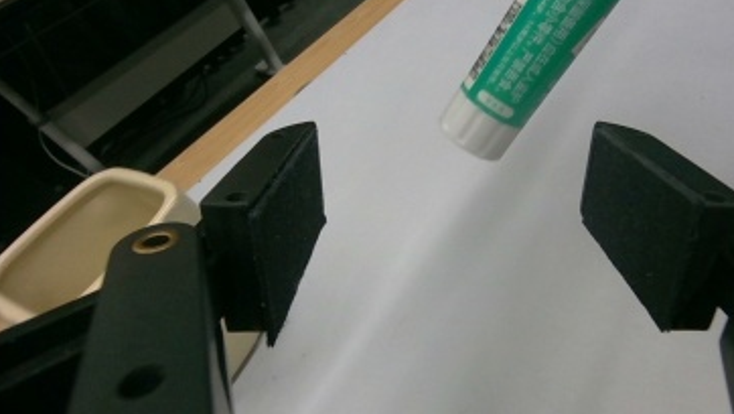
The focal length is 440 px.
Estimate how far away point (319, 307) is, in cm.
27.1
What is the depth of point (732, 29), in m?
0.331
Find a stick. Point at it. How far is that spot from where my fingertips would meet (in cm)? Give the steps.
Where the fingertips would meet: pixel (463, 180), depth ≈ 11.2 cm
Stick: pixel (542, 33), depth ≈ 12.1 cm
Forward = object depth - fingertip depth = 12.1 - 11.2 = 0.9 cm
Right of the fingertips ≈ 2.3 cm
Down from the fingertips ≈ -4.0 cm
Total distance = √(forward² + right² + down²) = √(0.9² + 2.3² + (-4.0)²) = 4.7 cm
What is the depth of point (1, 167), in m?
1.315
